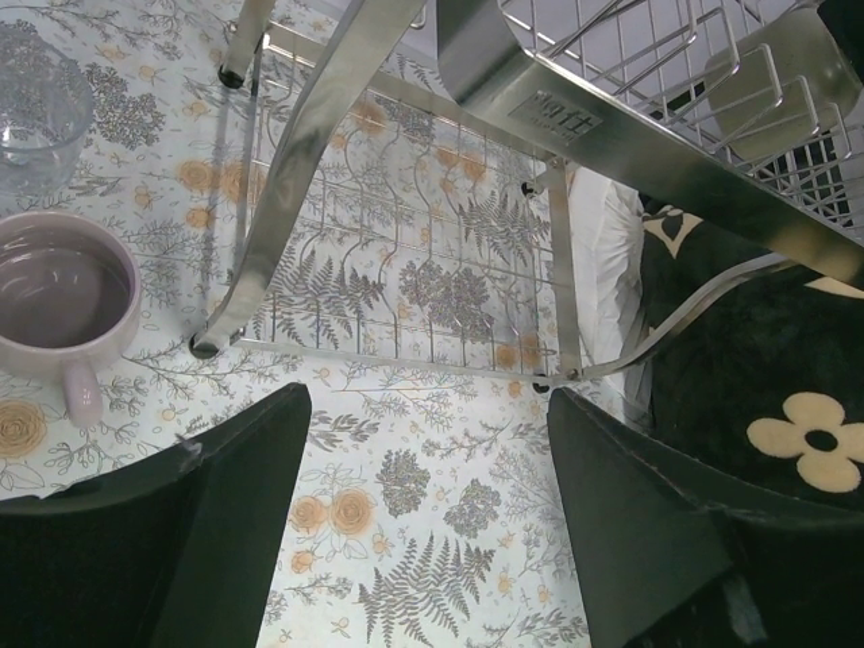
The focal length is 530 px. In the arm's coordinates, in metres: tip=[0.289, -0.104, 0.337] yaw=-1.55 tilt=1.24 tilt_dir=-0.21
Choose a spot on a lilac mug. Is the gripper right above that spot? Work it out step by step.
Lilac mug: pixel (70, 277)
Going straight down, the gripper lands at: (190, 453)
Error right in the picture ~ -0.099 m
Error up in the picture ~ 0.122 m
Picture right, in the arm's axes = (cos(yaw), sin(yaw)) = (cos(-1.55), sin(-1.55)) = (0.021, -1.000)
Picture up, in the arm's axes = (-sin(yaw), cos(yaw)) = (1.000, 0.021)
Move = error right * picture right + error up * picture up = -0.099 * (0.021, -1.000) + 0.122 * (1.000, 0.021) = (0.120, 0.102) m
Target = tip + move = (0.289, -0.104) + (0.120, 0.102) = (0.409, -0.002) m
Distance to move = sqrt(0.120**2 + 0.102**2) = 0.157 m
Lined up (within 0.02 m)? 0.157 >= 0.02, so no
